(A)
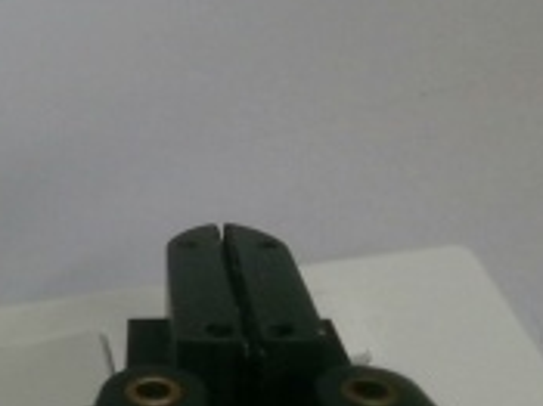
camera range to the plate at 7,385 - 3.7in
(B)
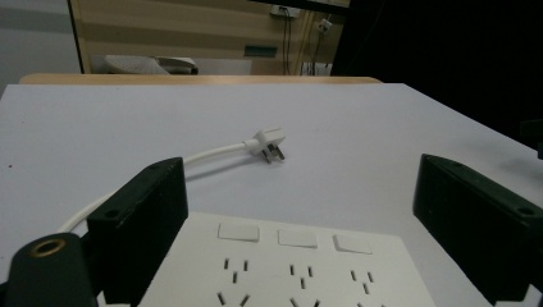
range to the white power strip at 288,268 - 7.3in
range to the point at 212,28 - 56.0in
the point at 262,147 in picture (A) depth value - 7.4in
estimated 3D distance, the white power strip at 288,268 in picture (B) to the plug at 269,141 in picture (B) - 6.1in
